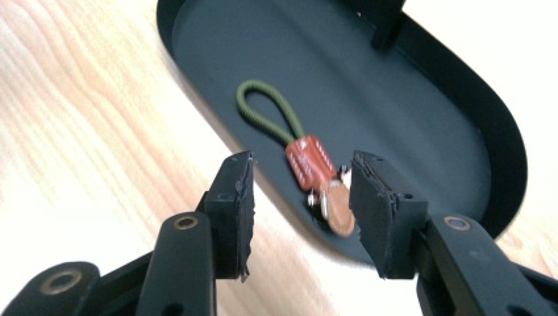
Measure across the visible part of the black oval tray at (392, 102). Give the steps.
True size ≈ 15.4 cm
Opposite edges: (261, 170), (432, 37)
Apparent size = √((432 - 261)² + (170 - 37)²) = 217 px
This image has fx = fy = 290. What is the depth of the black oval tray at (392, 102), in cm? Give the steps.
Depth = focal length × true size / apparent size = 290 × 15.4 / 217 = 20.6 cm
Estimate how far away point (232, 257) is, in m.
0.076
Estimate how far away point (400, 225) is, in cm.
7.4
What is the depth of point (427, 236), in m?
0.071
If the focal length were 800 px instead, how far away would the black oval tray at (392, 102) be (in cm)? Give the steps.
Depth = focal length × true size / apparent size = 800 × 15.4 / 217 = 56.8 cm
